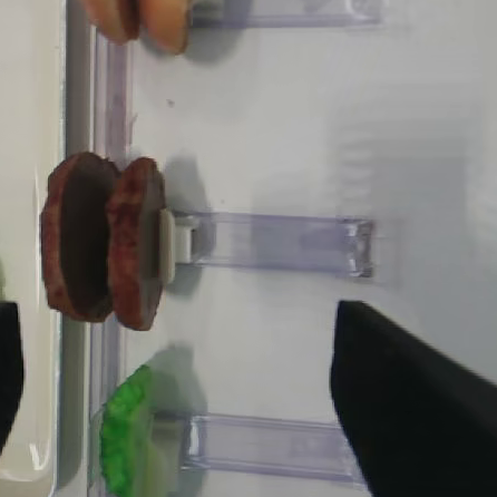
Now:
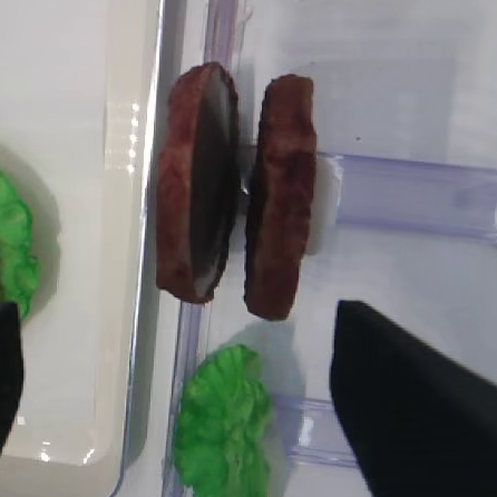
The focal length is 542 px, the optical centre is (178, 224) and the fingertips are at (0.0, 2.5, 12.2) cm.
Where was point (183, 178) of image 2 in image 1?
[54, 226]
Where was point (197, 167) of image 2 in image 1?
[67, 220]
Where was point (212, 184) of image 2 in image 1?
[88, 234]
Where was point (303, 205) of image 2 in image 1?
[131, 239]
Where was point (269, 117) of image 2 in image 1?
[116, 185]
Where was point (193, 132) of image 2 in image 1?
[60, 196]
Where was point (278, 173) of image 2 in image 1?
[113, 219]
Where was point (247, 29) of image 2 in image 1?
[134, 128]
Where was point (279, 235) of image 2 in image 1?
[117, 260]
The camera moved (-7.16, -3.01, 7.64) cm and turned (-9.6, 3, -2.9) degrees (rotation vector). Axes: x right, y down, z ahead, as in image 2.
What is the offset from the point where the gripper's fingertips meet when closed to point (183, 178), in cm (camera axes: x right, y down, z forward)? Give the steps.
In image 1: (54, 226)
Lens distortion: small
With the camera's turn undone = (54, 226) rotated by (9.6, -3, 2.9) degrees = (24, 127)
Shift in x = 24 - 183 = -159 px
Pixels from centre = 24 - 178 = -154 px
Depth = (focal length × move right - pixels from centre × move ahead) / shift = (542 × (-7.16) - (-154) × 7.64) / (-159) = (-3880.72 - (-1176.56)) / (-159) = -2704.16 / (-159) = 17.0 cm
Right of the camera = (x - centre x) × depth / focal length = (183 - 178) × 17.0 / 542 = 0.2 cm
Down from the camera = (y - centre y) × depth / focal length = (178 - 224) × 17.0 / 542 = -1.4 cm
From the fingertips = (right, down, depth) - fingertips = (0.2, -1.4, 17.0) - (0.0, 2.5, 12.2) = (0.2, -3.9, 4.8) cm
Between the fingers? no
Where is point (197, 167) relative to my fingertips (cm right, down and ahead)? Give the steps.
In image 1: (67, 220)
Lens distortion: small
With the camera's turn undone = (67, 220) rotated by (9.6, -3, 2.9) degrees = (38, 121)
Shift in x = 38 - 197 = -159 px
Pixels from centre = 38 - 178 = -140 px
Depth = (focal length × move right - pixels from centre × move ahead) / shift = (542 × (-7.16) - (-140) × 7.64) / (-159) = (-3880.72 - (-1069.6)) / (-159) = -2811.12 / (-159) = 17.7 cm
Right of the camera = (x - centre x) × depth / focal length = (197 - 178) × 17.7 / 542 = 0.6 cm
Down from the camera = (y - centre y) × depth / focal length = (167 - 224) × 17.7 / 542 = -1.9 cm
From the fingertips = (right, down, depth) - fingertips = (0.6, -1.9, 17.7) - (0.0, 2.5, 12.2) = (0.6, -4.4, 5.5) cm
Between the fingers? no
